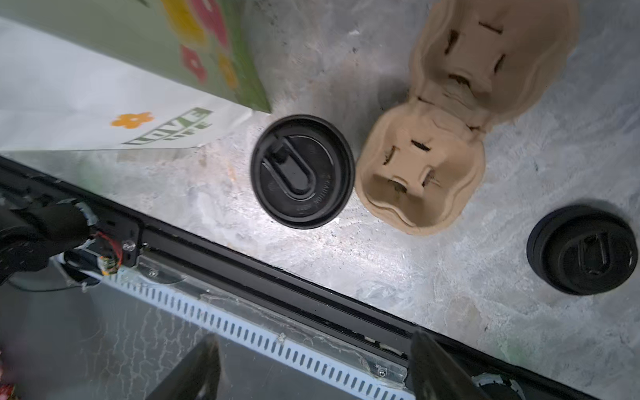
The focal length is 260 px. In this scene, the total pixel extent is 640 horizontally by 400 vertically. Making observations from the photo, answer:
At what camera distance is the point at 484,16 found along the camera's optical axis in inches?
9.36

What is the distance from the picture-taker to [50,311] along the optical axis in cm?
43.9

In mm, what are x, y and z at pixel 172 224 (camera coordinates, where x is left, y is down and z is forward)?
(210, 33, 372)

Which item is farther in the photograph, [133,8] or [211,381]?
[133,8]

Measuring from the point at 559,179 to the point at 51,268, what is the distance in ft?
2.344

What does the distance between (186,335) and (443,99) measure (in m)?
0.448

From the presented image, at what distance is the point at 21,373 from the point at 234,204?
21.28 inches

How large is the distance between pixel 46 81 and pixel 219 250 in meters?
0.287

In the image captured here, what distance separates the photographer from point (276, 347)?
1.247 feet

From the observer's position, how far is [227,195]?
13.81 inches

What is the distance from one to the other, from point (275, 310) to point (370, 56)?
32.5 cm

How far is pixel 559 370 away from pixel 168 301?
20.53 inches

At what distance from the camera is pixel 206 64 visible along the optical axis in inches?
7.41

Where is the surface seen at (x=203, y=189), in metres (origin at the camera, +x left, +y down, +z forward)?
(0.157, -0.014, 0.354)

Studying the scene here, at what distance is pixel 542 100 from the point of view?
0.906 ft

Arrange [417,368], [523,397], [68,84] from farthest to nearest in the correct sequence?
[523,397]
[68,84]
[417,368]

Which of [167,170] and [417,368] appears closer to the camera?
[417,368]

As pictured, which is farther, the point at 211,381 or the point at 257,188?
the point at 257,188

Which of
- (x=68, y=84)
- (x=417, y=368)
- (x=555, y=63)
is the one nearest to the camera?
(x=417, y=368)

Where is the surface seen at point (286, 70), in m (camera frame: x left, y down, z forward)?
(0.040, -0.143, 0.309)

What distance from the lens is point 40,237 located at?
0.306m

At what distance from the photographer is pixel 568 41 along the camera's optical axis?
20.1 cm

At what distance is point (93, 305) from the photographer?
0.420m
